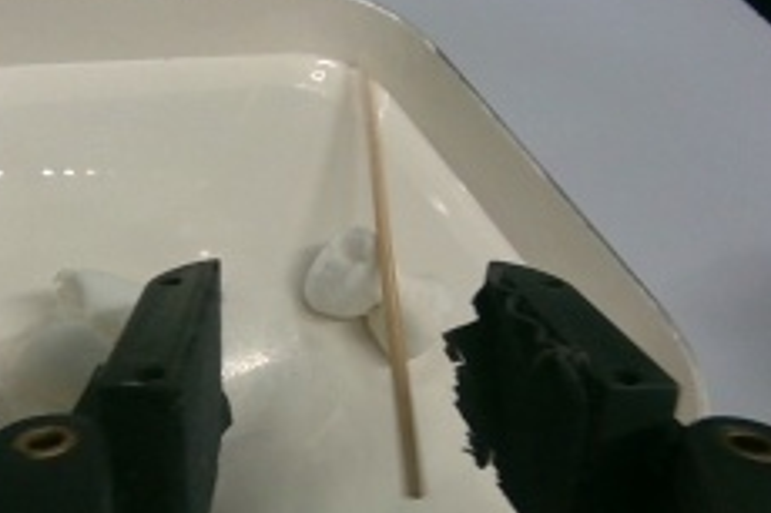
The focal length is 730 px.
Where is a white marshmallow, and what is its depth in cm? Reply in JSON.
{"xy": [340, 276], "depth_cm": 14.8}
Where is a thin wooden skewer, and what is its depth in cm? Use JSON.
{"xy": [367, 85], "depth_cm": 21.1}
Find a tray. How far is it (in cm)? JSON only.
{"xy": [115, 122], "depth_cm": 16.5}
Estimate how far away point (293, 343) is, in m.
0.147
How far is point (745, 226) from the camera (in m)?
0.258
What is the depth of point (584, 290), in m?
0.180
